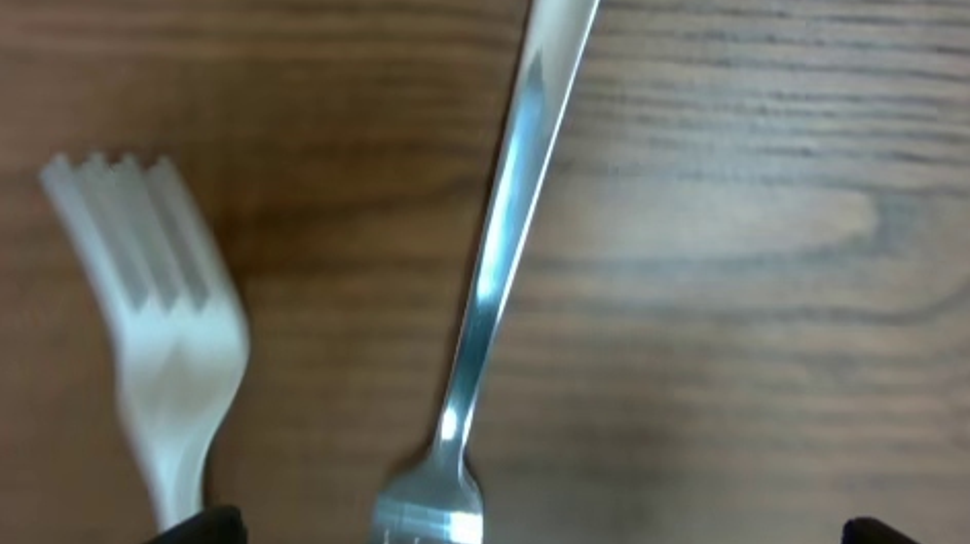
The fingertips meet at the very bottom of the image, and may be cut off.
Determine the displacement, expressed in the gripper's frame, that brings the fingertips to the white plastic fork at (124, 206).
left: 0.087 metres / up: 0.029 metres / forward: 0.062 metres
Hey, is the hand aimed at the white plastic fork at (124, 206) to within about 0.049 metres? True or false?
false
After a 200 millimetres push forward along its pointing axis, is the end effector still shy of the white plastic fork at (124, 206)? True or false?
false
